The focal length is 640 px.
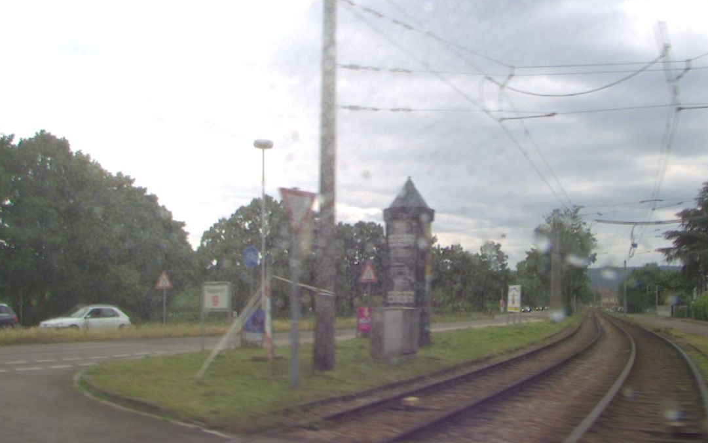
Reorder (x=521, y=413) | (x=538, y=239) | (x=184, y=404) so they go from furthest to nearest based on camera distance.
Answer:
(x=538, y=239), (x=521, y=413), (x=184, y=404)

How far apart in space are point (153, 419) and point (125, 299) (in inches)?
2146

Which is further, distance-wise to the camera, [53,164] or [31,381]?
[53,164]

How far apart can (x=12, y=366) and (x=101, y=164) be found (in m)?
44.6

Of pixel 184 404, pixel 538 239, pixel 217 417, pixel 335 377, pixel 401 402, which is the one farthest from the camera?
pixel 538 239

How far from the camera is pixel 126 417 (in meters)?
8.27

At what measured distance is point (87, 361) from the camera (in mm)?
15183

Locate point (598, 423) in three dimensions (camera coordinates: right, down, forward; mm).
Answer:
(3444, 2716, 8697)

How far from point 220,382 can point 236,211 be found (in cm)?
6296

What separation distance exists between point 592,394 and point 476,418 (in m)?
3.77

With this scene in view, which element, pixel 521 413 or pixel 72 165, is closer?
pixel 521 413

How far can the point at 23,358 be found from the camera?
53.2ft

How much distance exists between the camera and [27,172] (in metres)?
47.5

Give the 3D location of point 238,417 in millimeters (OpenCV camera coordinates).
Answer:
(-1526, 2491, 8342)

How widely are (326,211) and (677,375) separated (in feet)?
31.4

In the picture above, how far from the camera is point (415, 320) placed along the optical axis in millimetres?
16310

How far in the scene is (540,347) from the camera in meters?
25.7

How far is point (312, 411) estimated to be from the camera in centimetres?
965

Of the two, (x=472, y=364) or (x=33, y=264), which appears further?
(x=33, y=264)

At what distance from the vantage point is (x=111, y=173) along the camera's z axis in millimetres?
56164

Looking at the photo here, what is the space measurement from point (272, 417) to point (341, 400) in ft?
6.78

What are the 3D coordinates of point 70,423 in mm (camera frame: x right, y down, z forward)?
(-3491, 2383, 7800)

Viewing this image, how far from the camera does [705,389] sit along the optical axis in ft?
37.1
